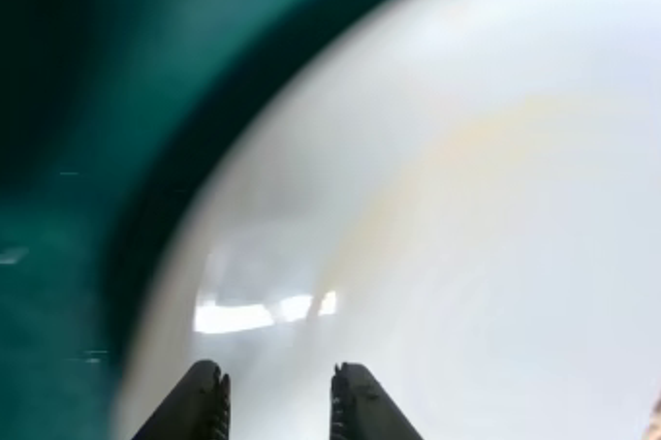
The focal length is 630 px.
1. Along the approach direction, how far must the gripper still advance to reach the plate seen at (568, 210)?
5 cm
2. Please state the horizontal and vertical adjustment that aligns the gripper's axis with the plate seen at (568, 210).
right: 6 cm / up: 0 cm
